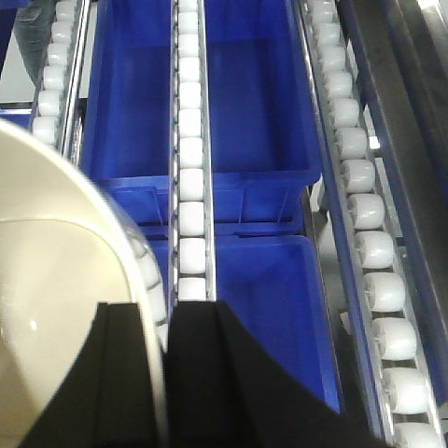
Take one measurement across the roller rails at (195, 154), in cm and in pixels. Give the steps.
Real size ≈ 3.8 cm
Edge pixels: (170, 154), (210, 154)
Apparent size = 210 − 170 = 40 px
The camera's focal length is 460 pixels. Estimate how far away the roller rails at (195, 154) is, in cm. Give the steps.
Depth = focal length × real size / apparent size = 460 × 3.8 / 40 = 43.7 cm
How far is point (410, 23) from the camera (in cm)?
46.5
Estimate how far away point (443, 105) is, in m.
0.408
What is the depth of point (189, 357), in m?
0.094
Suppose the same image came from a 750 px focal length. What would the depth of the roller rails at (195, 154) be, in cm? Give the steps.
Depth = focal length × real size / apparent size = 750 × 3.8 / 40 = 71.2 cm
